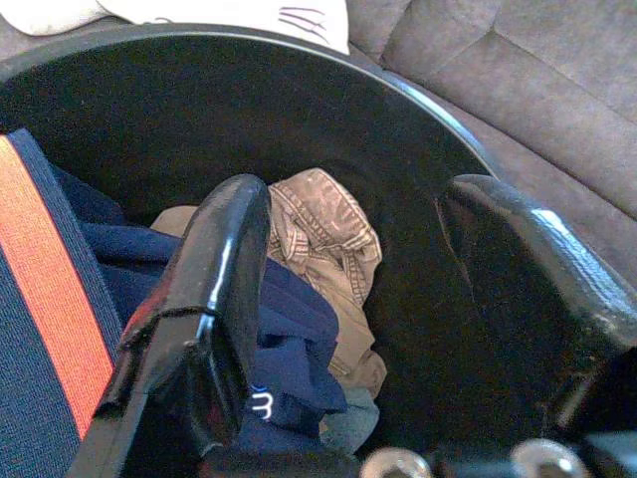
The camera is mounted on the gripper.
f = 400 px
### distance from camera to the point at column 154, row 188 in cm?
29.4 cm

### What depth would a depth sensor at the camera report for the point at column 303, row 133 in cm?
29.6 cm

### If you measured from the camera, would the point at column 89, row 323 or the point at column 87, row 137 be closer?
the point at column 89, row 323

### Depth estimate for the point at column 569, row 145, please. In cm, please.
71.2 cm

### camera to the point at column 546, row 138 distance pls
In cm, please.
72.2 cm

### Distance of the point at column 530, row 386 from camera < 5 cm?
no

### The point at column 87, row 137 is how far from the point at column 154, row 188 in cm?
7.5 cm

